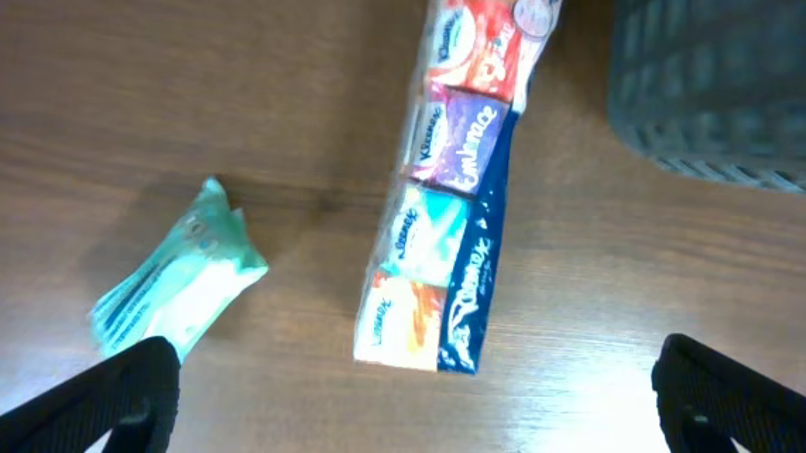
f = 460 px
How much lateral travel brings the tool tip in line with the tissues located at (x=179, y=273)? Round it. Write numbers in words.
Fourteen centimetres to the left
